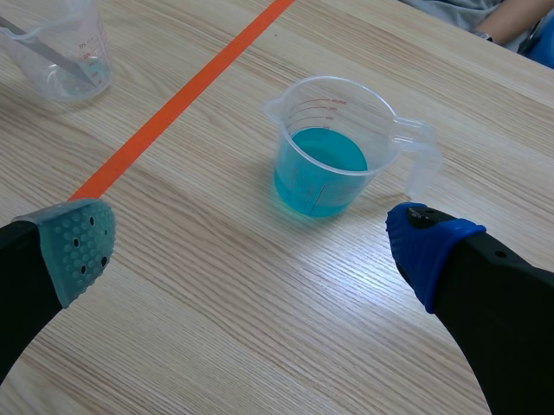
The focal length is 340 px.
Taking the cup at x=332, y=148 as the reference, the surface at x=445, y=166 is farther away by 2.0 inches.
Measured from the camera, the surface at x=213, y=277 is 10.7 inches away.
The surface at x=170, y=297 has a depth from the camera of 10.3 inches.
